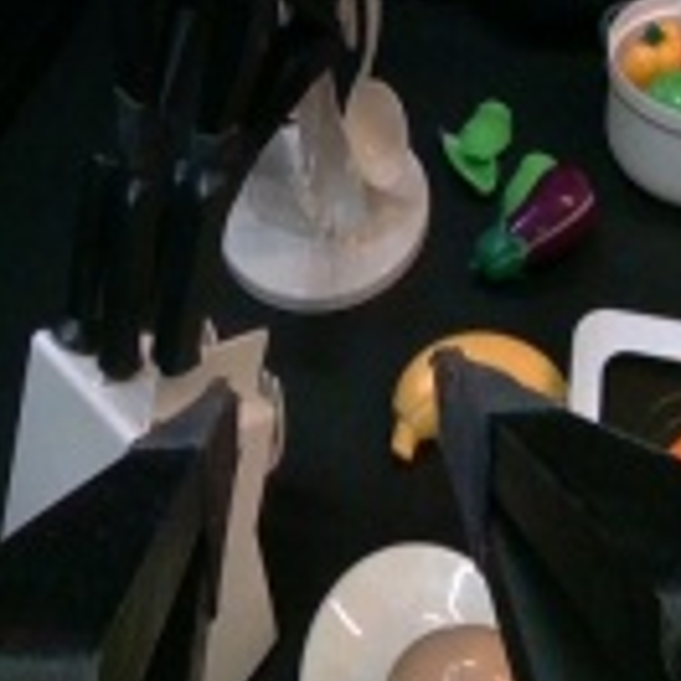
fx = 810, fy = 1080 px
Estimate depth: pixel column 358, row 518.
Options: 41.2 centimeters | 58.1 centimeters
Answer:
41.2 centimeters
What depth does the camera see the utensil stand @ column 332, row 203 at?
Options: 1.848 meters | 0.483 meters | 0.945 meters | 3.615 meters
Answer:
0.483 meters
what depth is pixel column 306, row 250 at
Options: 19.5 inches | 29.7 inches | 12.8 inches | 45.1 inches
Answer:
19.5 inches
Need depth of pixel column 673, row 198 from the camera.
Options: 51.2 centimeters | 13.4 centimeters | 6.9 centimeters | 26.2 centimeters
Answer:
51.2 centimeters
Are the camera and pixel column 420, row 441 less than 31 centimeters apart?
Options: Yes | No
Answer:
No
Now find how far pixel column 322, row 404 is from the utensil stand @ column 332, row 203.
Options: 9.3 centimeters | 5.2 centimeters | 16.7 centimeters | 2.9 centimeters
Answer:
9.3 centimeters
